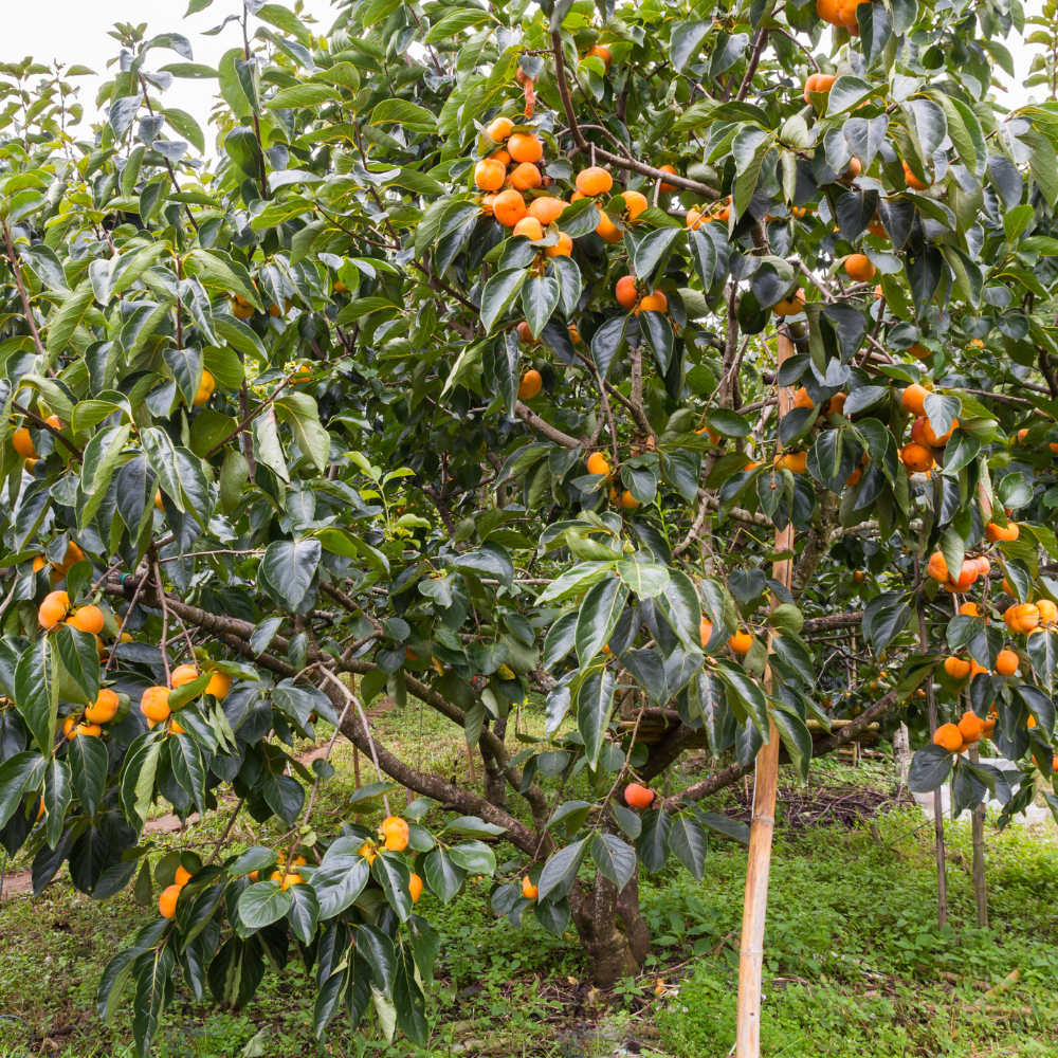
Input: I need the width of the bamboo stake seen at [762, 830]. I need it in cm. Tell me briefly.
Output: roughly 5 cm
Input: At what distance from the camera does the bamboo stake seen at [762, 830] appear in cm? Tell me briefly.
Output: Approximately 240 cm.
